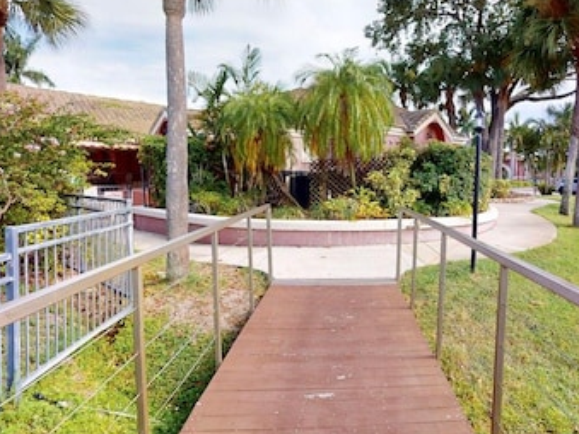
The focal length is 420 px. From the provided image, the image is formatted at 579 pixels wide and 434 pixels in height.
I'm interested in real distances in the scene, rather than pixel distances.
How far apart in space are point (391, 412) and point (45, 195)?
542 cm

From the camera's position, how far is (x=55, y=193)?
624cm

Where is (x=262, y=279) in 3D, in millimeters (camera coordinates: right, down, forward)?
(-302, 802, 5655)

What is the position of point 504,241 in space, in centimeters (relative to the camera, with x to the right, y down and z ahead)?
(439, 51, 794)

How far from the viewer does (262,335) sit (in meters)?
3.74

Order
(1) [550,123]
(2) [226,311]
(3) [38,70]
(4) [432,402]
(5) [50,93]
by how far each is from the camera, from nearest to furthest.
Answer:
(4) [432,402] < (2) [226,311] < (5) [50,93] < (3) [38,70] < (1) [550,123]

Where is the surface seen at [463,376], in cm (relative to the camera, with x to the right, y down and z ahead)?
(146, 132, 335)

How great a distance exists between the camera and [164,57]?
5610 millimetres

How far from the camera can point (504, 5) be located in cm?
1464

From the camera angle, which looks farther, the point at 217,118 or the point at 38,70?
the point at 38,70

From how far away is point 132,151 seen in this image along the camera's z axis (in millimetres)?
16597

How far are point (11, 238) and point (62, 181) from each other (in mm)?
2945

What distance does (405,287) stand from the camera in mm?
5083

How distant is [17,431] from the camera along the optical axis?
3.10 m

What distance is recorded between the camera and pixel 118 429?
3.14 m

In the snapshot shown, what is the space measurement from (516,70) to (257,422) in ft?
36.5

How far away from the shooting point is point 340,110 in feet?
23.9

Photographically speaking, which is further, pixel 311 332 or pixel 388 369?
pixel 311 332

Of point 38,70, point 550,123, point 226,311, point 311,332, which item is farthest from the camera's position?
point 550,123

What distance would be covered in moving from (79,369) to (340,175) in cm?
562

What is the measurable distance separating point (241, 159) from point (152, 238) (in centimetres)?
250

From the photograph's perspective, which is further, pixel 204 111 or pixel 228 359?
pixel 204 111

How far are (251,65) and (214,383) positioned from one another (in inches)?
263
